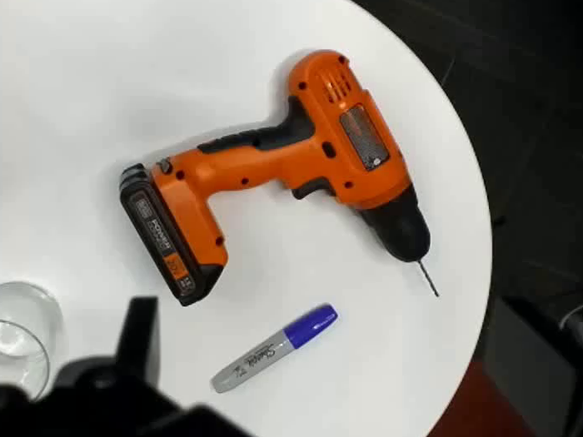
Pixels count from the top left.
### camera to the marker near 273,350 distance pls
Answer in m. A rough figure will do.
Along the camera's viewing axis, the marker near 273,350 is 0.6 m out.

### Is the point at 549,121 farther from the camera than the orange-and-black power drill near 269,157?
Yes.

### between the point at 362,28 and the point at 574,230 which is further from camera
Comparing how far the point at 362,28 and the point at 574,230 are from the camera, the farther is the point at 574,230.

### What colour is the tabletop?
The tabletop is white.

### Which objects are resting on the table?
A power drill, a marker and clear glassware.

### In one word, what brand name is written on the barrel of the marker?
Sharpie

